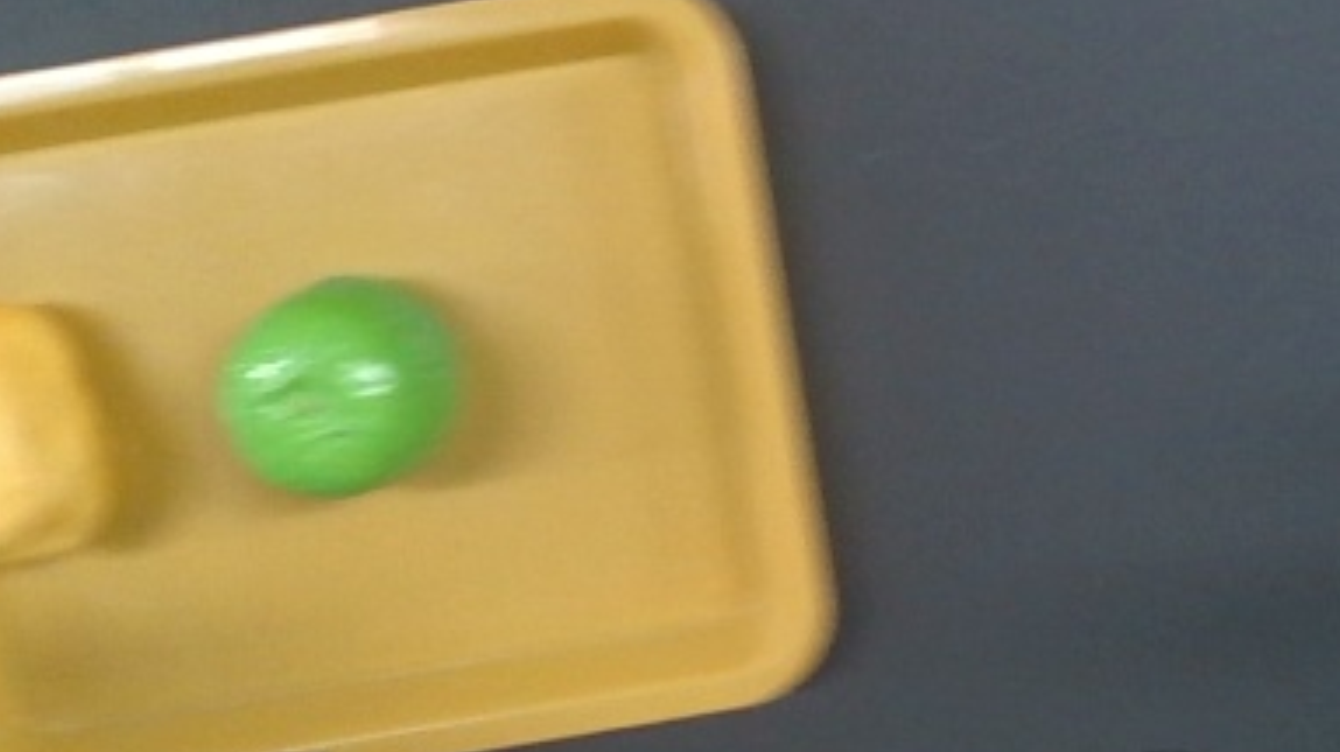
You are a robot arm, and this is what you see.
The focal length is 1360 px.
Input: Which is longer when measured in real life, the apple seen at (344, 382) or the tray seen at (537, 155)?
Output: tray
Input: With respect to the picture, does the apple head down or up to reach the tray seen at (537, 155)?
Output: up
